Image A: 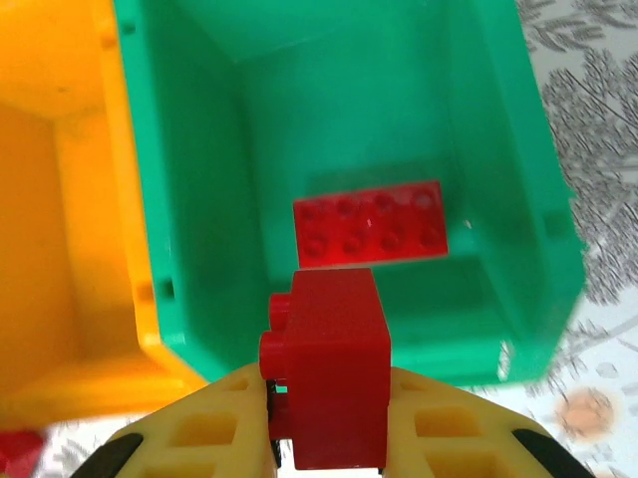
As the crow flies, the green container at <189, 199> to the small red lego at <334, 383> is eighty-eight millimetres.
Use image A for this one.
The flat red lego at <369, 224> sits one hundred sixty-five millimetres from the camera.
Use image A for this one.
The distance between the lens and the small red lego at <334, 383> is seventy-one millimetres.
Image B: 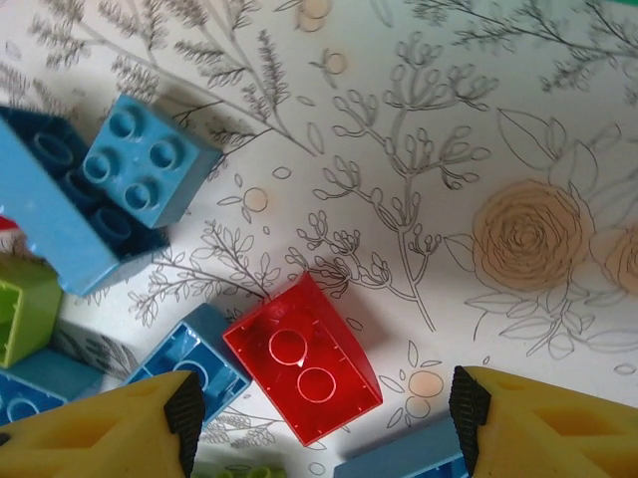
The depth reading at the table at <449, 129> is one hundred thirty-two millimetres.
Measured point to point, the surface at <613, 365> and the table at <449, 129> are one hundred three millimetres apart.
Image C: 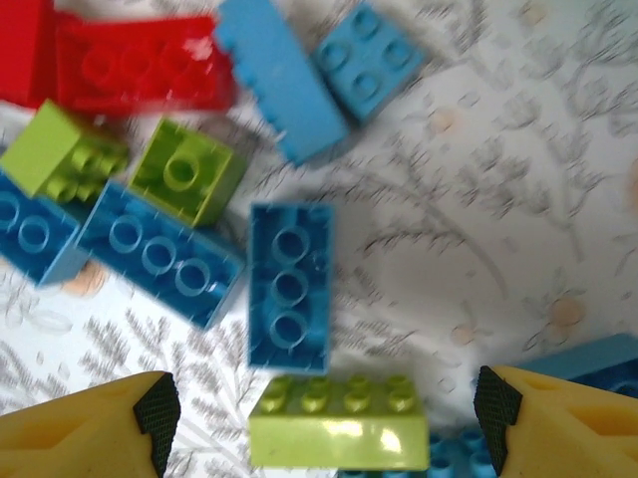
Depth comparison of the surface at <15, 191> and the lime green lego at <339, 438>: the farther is the surface at <15, 191>.
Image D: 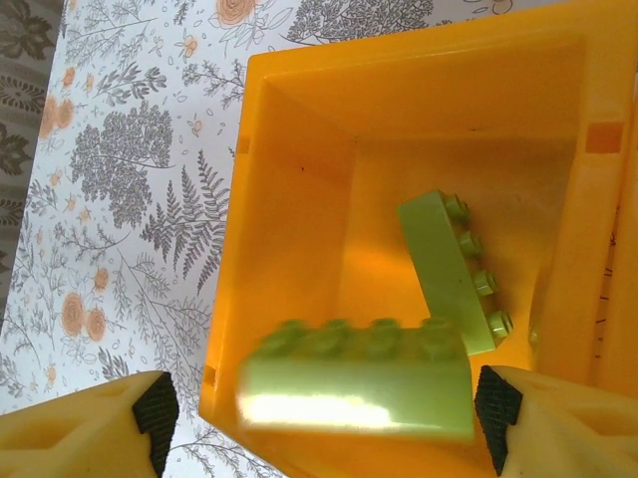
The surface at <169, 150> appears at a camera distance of two hundred ninety-eight millimetres.
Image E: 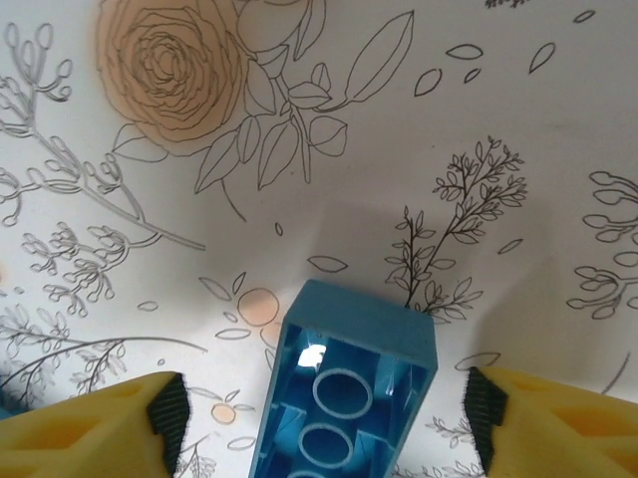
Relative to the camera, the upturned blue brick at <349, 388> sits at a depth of ninety-one millimetres.
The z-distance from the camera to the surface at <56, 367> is one hundred thirty-four millimetres.
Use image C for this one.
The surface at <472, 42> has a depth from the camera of one hundred fifty-seven millimetres.
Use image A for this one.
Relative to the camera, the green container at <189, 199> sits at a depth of one hundred thirty-four millimetres.
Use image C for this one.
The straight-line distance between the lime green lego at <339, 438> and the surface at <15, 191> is one hundred sixty-six millimetres.
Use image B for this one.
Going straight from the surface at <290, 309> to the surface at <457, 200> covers sixty-eight millimetres.
